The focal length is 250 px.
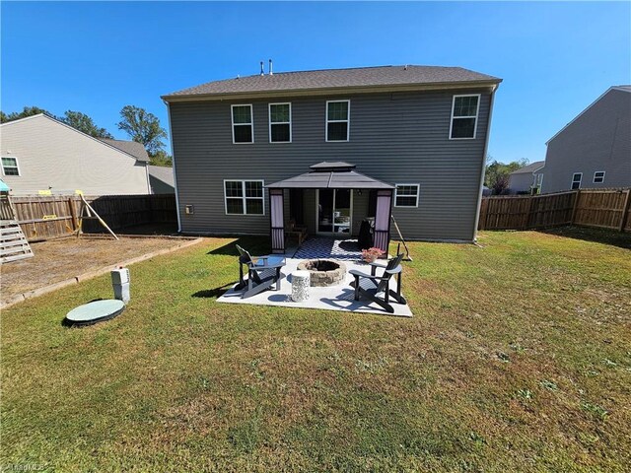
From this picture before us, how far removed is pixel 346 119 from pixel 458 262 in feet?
21.9

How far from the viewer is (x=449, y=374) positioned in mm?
3084

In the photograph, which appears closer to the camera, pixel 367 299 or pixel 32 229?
pixel 367 299

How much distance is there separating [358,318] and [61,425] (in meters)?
3.73

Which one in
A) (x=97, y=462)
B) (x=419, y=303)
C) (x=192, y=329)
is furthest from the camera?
(x=419, y=303)

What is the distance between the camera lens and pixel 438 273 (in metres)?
6.64

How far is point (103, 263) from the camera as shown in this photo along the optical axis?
7.23 metres

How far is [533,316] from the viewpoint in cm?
451

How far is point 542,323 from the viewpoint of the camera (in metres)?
4.29

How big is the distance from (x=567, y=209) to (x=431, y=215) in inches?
375

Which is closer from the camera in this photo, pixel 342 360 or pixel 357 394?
pixel 357 394

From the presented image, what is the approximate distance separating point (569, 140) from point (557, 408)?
2625cm

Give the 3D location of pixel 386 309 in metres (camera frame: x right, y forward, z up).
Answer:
(1.29, 4.59, -1.33)

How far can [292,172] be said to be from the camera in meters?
10.7

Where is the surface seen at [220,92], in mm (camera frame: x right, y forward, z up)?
(-3804, 10156, 5775)

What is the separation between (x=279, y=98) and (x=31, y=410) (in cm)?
1065

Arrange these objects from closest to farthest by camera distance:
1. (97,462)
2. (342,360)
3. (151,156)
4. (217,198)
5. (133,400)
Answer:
(97,462) < (133,400) < (342,360) < (217,198) < (151,156)

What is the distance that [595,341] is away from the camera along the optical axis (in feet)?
12.5

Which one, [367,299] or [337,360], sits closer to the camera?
[337,360]

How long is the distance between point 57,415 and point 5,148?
20.7 metres

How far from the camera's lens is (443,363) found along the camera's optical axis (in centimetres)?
330

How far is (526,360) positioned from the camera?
3395mm

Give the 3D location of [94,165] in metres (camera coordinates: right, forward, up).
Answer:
(-16.73, 19.20, 5.40)
